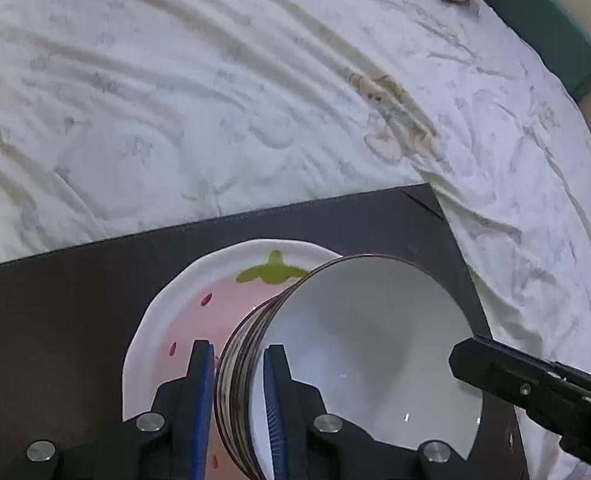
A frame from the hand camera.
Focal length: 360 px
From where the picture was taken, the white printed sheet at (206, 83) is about 33 cm away.
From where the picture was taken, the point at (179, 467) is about 6 cm away.
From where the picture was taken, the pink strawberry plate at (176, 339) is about 20 cm away.
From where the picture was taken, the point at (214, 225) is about 28 cm away.
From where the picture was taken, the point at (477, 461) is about 27 cm away.
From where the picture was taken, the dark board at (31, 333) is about 19 cm away.
